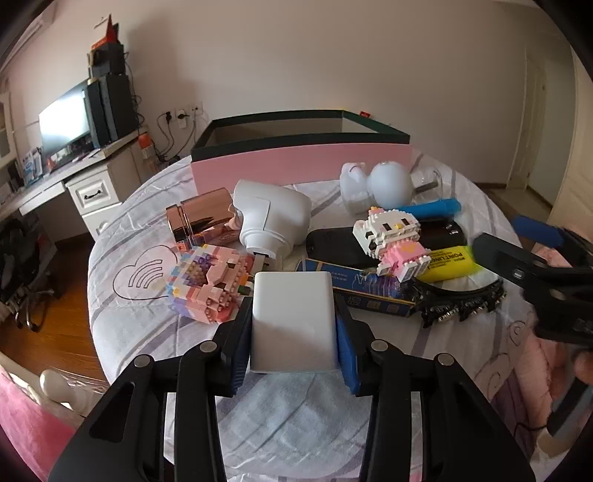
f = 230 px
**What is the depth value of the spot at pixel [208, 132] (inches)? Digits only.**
12.9

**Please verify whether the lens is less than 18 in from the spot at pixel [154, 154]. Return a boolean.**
False

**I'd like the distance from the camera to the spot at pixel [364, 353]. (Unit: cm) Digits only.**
7.1

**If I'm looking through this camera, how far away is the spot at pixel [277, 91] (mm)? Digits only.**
1124

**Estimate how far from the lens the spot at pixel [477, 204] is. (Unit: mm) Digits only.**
223

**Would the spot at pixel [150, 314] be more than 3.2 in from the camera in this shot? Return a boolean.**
True

